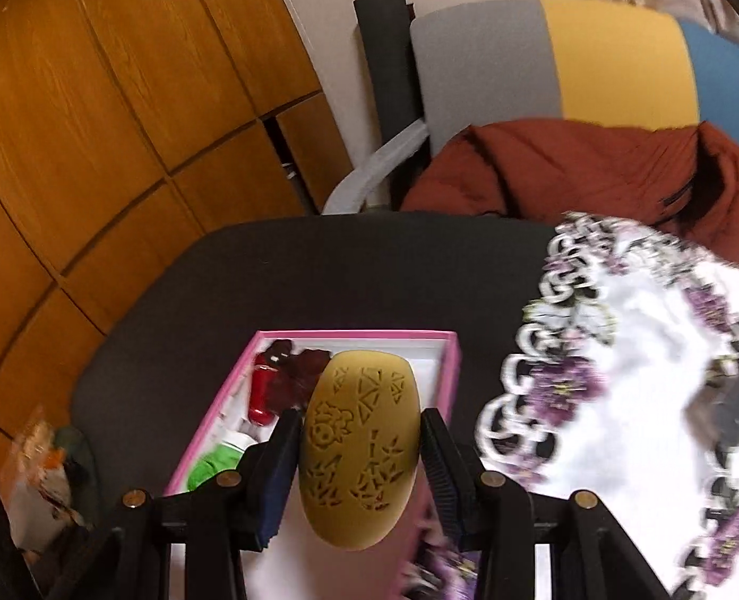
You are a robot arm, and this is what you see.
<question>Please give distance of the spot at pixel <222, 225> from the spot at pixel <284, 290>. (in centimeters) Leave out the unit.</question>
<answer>62.8</answer>
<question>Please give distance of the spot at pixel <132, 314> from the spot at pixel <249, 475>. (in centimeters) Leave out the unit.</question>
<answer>66.6</answer>
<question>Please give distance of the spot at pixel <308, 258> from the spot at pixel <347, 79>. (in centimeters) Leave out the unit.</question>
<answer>105.9</answer>
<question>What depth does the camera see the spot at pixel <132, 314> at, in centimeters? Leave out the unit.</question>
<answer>55.2</answer>
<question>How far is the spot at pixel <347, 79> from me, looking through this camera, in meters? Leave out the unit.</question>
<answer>1.087</answer>
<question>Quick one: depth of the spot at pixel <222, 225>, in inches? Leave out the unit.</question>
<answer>34.8</answer>
